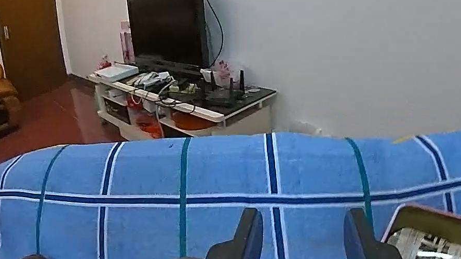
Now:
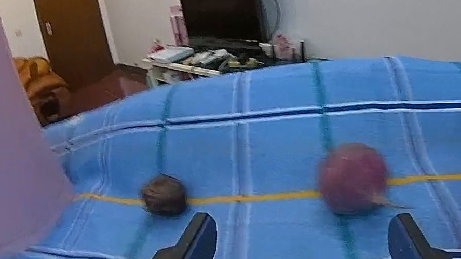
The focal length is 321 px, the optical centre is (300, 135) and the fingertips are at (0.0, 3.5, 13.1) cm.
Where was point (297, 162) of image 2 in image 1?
[151, 257]
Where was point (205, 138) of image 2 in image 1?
[75, 217]
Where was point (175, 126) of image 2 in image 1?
[50, 201]
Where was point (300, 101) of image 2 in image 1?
[162, 189]
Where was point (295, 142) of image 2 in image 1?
[151, 235]
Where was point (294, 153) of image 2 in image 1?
[149, 247]
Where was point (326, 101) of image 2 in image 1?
[187, 191]
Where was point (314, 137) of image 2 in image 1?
[170, 231]
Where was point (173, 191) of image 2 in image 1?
out of view
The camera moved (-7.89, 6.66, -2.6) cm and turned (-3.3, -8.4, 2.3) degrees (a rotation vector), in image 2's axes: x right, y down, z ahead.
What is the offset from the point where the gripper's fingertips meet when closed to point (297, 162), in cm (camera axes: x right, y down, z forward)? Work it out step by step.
Match in image 1: (151, 257)
Lens distortion: too large to triangulate
Estimated depth ≈ 27.3 cm
Right of the camera = (x - centre x) * depth / focal length = (297 - 300) * 27.3 / 321 = -0.3 cm
Down from the camera = (y - centre y) * depth / focal length = (162 - 135) * 27.3 / 321 = 2.3 cm
Offset = (right, down, depth) - fingertips = (-0.3, 2.3, 27.3) - (0.0, 3.5, 13.1) = (-0.3, -1.2, 14.2) cm
Would the fingertips close on that exact spot? no
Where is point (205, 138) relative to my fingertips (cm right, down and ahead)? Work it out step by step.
Match in image 1: (75, 217)
Lens distortion: too large to triangulate
Estimated depth ≈ 29.0 cm
Right of the camera ≈ -8.8 cm
Down from the camera ≈ 0.3 cm
Offset = (right, down, depth) - fingertips = (-8.8, 0.3, 29.0) - (0.0, 3.5, 13.1) = (-8.8, -3.2, 15.9) cm
Would the fingertips close on that exact spot? no
